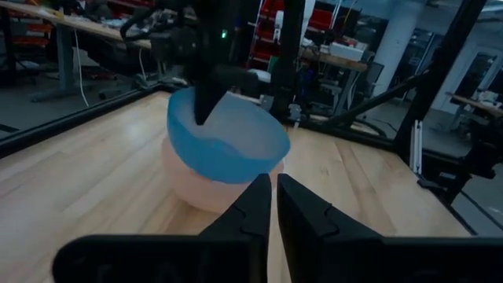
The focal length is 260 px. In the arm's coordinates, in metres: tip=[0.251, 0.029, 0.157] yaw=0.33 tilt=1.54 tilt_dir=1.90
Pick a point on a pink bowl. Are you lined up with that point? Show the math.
Pink bowl: pixel (210, 195)
Going straight down, the gripper lands: below the picture
Offset right in the picture ≈ -0.035 m
Offset up in the picture ≈ 0.181 m
Picture right, in the arm's axes = (cos(yaw), sin(yaw)) = (cos(0.33), sin(0.33)) = (0.946, 0.324)
Picture up, in the arm's axes = (-sin(yaw), cos(yaw)) = (-0.324, 0.946)
Move = offset right · picture right + offset up · picture up = -0.035 · (0.946, 0.324) + 0.181 · (-0.324, 0.946) = (-0.092, 0.160) m
Target = tip + move = (0.251, 0.029) + (-0.092, 0.160) = (0.159, 0.189) m
Distance to move = √((-0.092)² + 0.160²) = 0.185 m
Lined up (within 0.02 m)? 0.185 ≥ 0.02, so no
